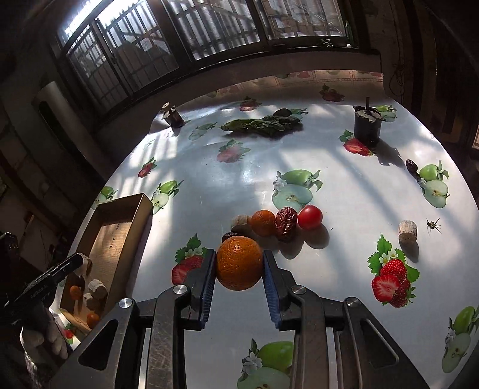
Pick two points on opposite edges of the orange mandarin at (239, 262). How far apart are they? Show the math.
Actual span ≈ 3.5 cm
Edges: (239, 235), (239, 290)
Span in the image = 290 - 235 = 55 px
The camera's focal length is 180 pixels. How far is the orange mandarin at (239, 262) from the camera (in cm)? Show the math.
Depth = focal length * actual span / span in the image = 180 * 3.5 / 55 = 11.5 cm
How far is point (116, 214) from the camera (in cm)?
39.1
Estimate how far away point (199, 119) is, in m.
0.587
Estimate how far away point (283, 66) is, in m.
0.888
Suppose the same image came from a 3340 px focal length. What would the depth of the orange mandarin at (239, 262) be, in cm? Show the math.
Depth = focal length * actual span / span in the image = 3340 * 3.5 / 55 = 212.5 cm
